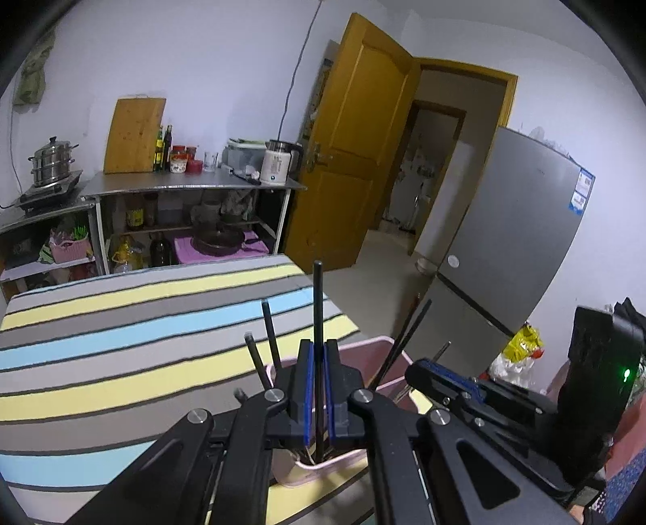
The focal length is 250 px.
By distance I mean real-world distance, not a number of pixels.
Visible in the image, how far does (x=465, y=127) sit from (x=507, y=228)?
7.199 ft

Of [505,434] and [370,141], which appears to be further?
[370,141]

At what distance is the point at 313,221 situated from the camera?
1648mm

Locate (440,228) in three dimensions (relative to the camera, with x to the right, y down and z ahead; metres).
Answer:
(1.445, -0.642, 2.682)

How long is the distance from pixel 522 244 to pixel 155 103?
1882 mm

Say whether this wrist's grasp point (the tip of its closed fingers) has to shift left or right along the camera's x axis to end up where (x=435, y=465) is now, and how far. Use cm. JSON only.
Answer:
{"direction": "right", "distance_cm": 3.6}

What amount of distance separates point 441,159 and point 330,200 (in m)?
2.520

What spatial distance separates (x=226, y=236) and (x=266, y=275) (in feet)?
2.736

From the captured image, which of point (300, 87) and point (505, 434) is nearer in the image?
point (505, 434)

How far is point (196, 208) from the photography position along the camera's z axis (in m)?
1.317

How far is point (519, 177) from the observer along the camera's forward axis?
0.687 meters

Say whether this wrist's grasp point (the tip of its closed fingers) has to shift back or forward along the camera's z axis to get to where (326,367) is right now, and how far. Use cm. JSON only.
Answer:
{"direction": "back", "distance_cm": 2.3}

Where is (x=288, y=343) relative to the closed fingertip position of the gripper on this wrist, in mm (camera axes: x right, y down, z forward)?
(-54, 70, 276)

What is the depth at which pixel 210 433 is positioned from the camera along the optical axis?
6.6 centimetres

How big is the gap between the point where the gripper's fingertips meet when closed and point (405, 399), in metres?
0.177

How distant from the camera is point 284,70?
3.825 feet

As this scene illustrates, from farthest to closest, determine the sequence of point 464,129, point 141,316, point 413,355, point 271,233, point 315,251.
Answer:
point 464,129 > point 315,251 > point 271,233 > point 413,355 > point 141,316

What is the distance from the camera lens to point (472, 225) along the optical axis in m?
0.909

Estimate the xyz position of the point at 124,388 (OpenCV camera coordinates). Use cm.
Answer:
(-26.8, 14.6, 23.6)

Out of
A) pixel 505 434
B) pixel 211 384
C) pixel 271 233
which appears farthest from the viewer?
pixel 271 233

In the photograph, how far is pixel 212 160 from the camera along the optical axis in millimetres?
1228

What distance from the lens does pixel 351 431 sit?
0.071 meters

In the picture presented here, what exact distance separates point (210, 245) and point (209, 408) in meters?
1.089

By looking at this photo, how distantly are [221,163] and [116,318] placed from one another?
133.8 cm

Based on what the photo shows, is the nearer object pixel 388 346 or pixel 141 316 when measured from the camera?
pixel 388 346

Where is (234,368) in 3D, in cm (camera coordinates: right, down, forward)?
(-12.6, 12.7, 33.5)

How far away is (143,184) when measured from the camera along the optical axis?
0.846 m
